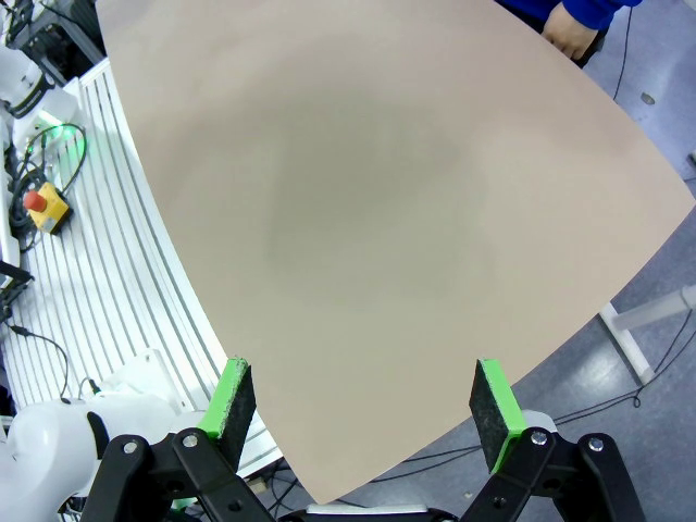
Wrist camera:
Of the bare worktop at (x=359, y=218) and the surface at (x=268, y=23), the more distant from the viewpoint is the surface at (x=268, y=23).
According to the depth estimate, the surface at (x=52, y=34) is 1615 mm from the camera.
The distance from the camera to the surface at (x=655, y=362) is 1085 mm.
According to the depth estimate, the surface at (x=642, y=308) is 959 mm from the camera.
